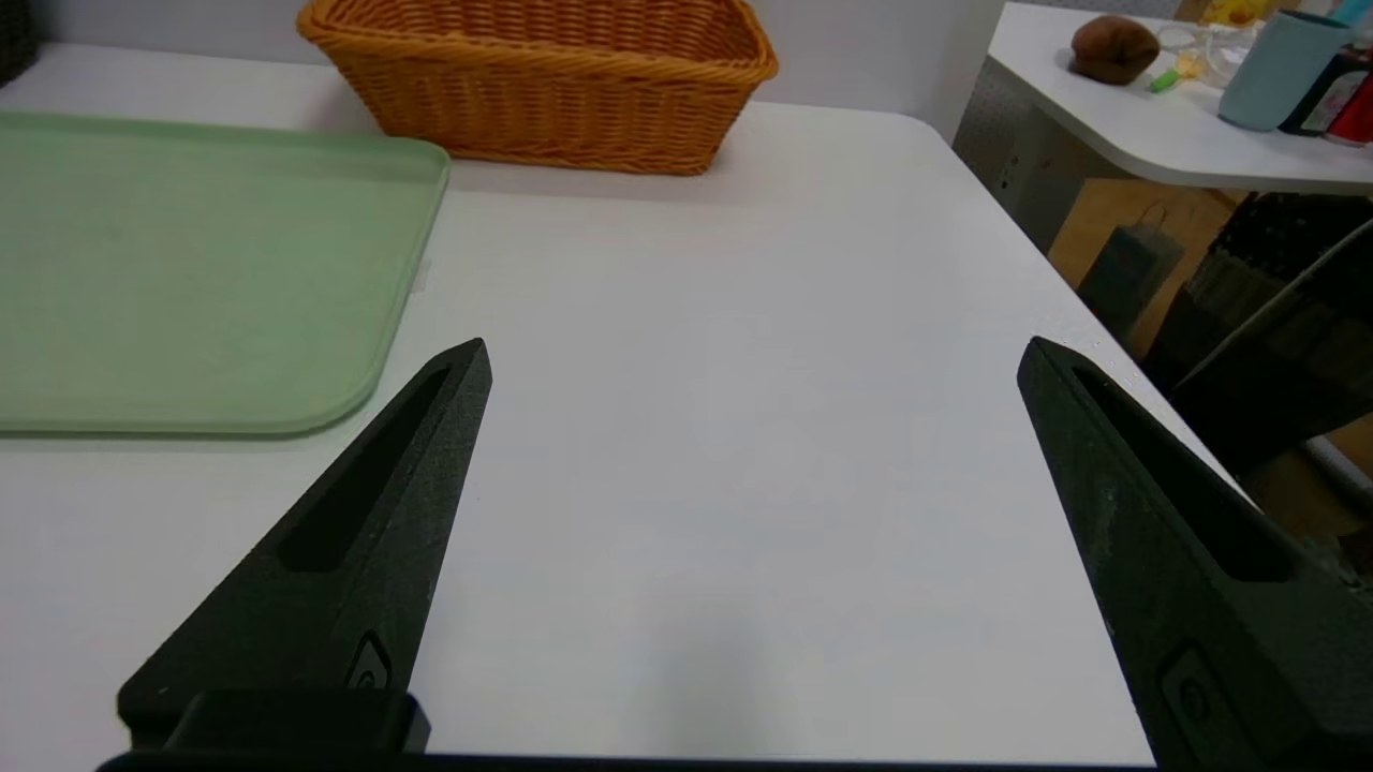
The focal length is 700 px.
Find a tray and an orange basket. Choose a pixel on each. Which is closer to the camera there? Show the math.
Tray: at (182, 279), depth ≈ 34.4 cm
Orange basket: at (547, 97), depth ≈ 43.5 cm
Compare the depths: 34.4 < 43.5
Closer: tray
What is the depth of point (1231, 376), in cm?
129.4
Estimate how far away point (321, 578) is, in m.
0.072
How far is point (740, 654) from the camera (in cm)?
23.5
